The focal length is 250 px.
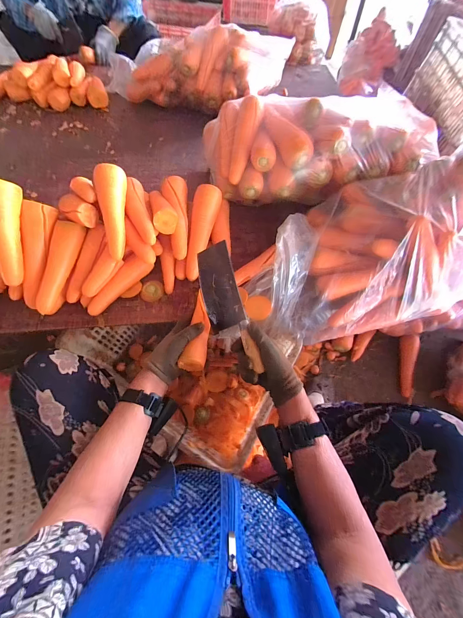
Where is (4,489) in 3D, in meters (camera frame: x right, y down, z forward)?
(-0.477, 0.379, 0.530)

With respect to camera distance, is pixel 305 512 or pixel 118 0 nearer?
pixel 305 512

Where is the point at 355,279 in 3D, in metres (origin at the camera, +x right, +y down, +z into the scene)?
(0.253, -0.060, 0.515)

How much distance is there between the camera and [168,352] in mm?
472

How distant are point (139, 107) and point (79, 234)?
0.648 m

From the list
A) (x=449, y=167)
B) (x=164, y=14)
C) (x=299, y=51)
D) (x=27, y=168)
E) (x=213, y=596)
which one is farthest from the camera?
(x=164, y=14)

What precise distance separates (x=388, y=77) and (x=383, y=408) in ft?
5.535

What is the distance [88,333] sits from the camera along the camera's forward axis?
0.670m

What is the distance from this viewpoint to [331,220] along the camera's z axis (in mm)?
573

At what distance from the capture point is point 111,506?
0.341m

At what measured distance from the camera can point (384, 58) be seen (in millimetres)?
1233

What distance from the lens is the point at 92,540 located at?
0.267 metres

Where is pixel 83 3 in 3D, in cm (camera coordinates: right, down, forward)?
(-62.0, -127.7, 105.7)

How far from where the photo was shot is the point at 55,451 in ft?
1.293

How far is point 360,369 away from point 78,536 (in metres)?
0.831

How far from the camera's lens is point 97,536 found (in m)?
0.277

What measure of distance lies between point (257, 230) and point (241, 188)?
0.397 feet

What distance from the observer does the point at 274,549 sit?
274 mm

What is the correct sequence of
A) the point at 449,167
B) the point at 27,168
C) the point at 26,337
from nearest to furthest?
the point at 449,167, the point at 27,168, the point at 26,337

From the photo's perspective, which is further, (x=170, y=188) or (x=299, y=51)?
(x=299, y=51)

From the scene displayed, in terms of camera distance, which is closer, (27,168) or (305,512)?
(305,512)

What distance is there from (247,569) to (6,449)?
58.9 centimetres

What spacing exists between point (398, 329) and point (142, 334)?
2.795 feet
